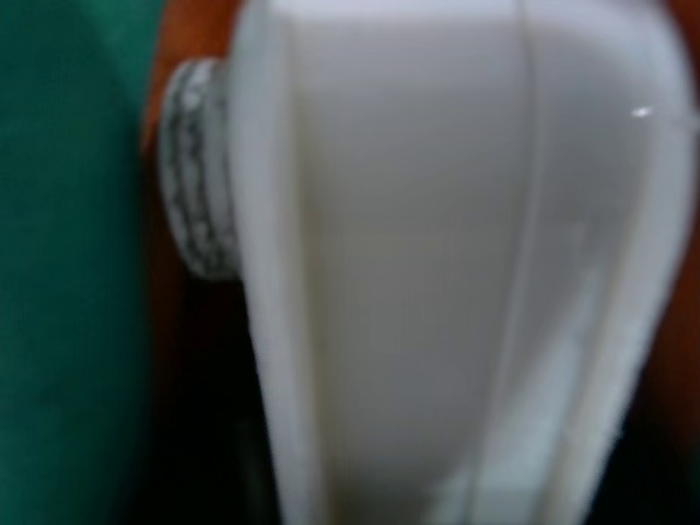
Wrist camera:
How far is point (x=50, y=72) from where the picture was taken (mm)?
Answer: 41 mm.
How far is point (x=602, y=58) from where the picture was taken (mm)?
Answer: 53 mm.
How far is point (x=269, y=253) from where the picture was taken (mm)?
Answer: 54 mm.
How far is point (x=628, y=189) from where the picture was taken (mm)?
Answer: 54 mm.
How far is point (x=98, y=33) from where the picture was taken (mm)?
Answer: 45 mm.
